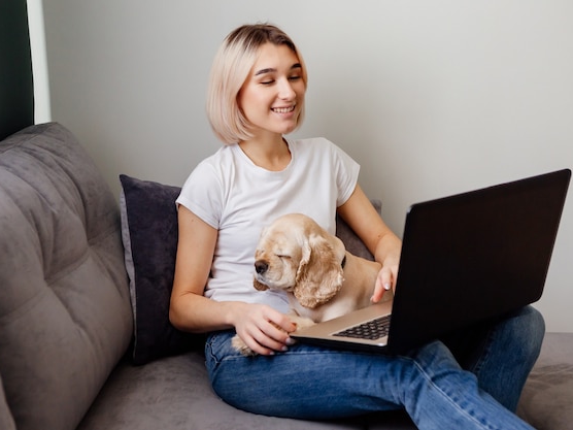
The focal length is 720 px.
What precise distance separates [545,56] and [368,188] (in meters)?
0.69

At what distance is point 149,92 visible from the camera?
7.05 feet

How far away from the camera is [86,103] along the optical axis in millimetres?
2125

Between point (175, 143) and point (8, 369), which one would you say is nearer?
point (8, 369)

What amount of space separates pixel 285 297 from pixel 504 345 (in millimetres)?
492

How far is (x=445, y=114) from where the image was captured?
228 centimetres

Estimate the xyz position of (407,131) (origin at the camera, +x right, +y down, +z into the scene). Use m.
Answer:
(0.39, -0.27, 2.29)

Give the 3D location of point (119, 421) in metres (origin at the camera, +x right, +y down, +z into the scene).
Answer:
(-0.33, 0.40, 1.42)

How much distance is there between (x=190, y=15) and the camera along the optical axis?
212cm

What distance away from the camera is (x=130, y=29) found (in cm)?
210

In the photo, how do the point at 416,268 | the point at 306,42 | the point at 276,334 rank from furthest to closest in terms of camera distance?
1. the point at 306,42
2. the point at 276,334
3. the point at 416,268

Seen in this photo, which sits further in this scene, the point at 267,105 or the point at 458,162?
the point at 458,162

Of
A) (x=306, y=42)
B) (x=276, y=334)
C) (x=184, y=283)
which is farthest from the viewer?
(x=306, y=42)

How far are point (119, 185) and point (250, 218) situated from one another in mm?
675

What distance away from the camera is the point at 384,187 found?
2.33m

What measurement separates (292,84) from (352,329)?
67cm

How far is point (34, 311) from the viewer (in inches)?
50.3

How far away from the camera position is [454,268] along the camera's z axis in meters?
1.23

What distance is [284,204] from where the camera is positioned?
5.73ft

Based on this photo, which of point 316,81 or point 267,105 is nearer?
point 267,105

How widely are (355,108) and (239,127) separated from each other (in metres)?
0.64

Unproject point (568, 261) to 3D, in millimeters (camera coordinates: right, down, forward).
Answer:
(949, 156, 2416)

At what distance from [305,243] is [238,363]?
29 centimetres
